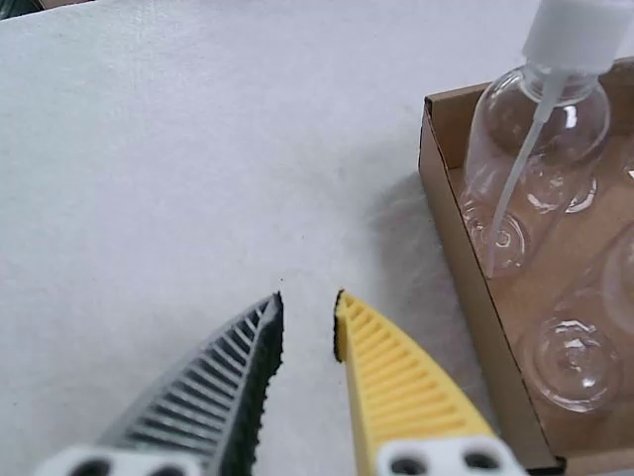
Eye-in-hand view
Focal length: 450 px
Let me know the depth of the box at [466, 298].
Depth: 22.4cm.
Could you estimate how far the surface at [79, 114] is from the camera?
I'd estimate 34.0cm.
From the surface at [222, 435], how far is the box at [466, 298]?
That's roughly 16.7cm.
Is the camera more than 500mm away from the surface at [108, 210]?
no
